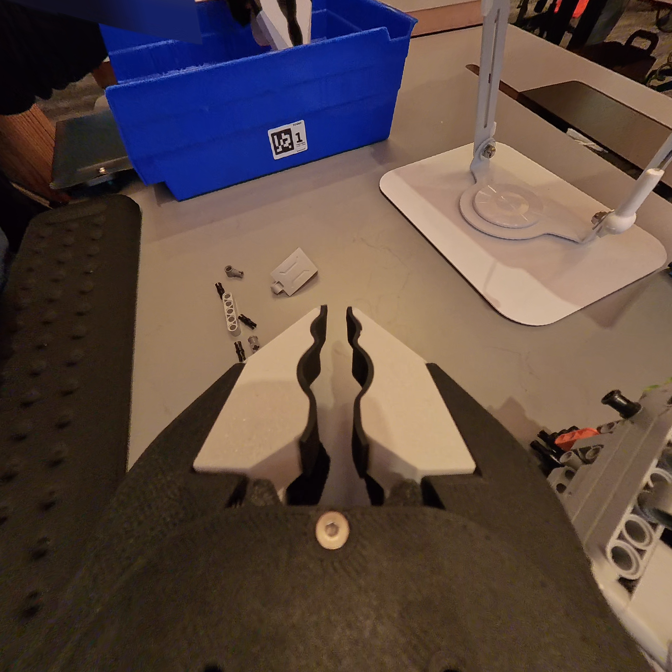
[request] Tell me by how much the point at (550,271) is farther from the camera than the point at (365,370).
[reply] roughly 13.3 centimetres
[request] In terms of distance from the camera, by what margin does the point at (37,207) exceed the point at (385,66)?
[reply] roughly 6.3 centimetres
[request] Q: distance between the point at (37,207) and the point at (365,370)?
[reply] roughly 47.8 centimetres
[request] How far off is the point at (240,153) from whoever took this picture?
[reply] roughly 29.1 centimetres
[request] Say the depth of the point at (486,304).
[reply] roughly 22.3 centimetres
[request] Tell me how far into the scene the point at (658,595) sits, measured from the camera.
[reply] roughly 6.4 centimetres
